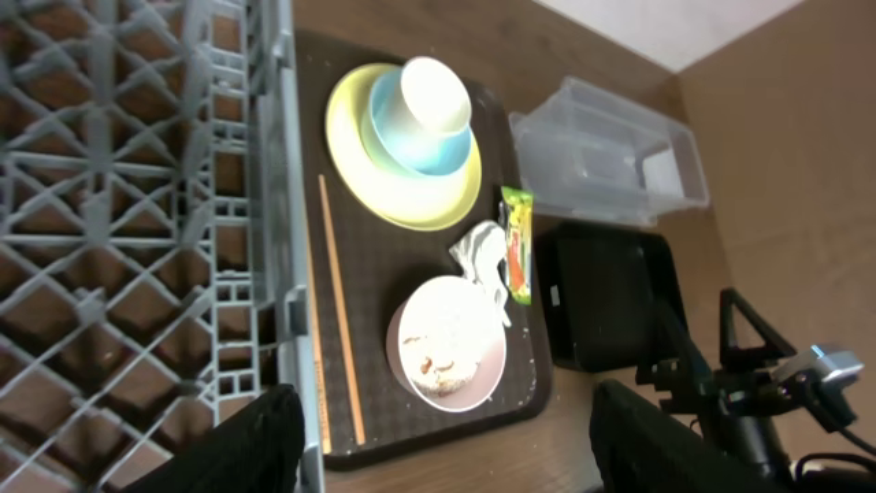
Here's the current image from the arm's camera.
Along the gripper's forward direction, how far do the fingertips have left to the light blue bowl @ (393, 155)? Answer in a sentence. The light blue bowl @ (393, 155) lies ahead of the gripper tips, along the gripper axis, by 33.9 cm.
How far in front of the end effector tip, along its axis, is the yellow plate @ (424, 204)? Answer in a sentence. Counting only the direction the gripper points, the yellow plate @ (424, 204) is ahead of the jaw tips by 36.9 cm.
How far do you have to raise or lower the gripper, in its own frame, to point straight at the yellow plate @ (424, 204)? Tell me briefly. You'd move 9.4 cm down.
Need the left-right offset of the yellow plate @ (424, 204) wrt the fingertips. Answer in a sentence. The side-to-side move that centers the gripper on the yellow plate @ (424, 204) is 1.7 cm to the left.
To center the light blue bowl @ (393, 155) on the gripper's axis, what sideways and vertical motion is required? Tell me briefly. Move 4.5 cm to the left and 3.3 cm down.
